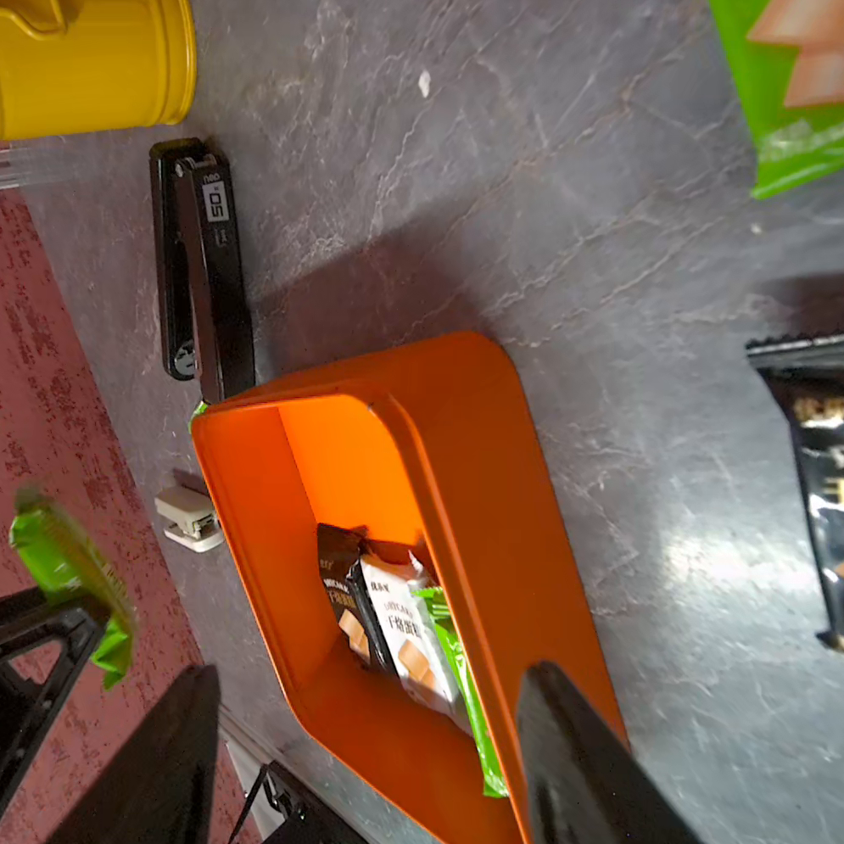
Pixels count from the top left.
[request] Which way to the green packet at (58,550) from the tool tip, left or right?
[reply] Left
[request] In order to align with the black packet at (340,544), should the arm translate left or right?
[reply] Left
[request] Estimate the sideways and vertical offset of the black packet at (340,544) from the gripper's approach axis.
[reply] Left by 0.014 meters; down by 0.141 meters
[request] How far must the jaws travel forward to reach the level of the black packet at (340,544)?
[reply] About 0.193 meters
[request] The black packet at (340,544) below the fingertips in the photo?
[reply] No
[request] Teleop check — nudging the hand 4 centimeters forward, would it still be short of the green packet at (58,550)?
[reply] Yes
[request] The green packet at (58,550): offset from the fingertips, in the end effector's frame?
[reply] Left by 0.118 meters; down by 0.066 meters; forward by 0.105 meters
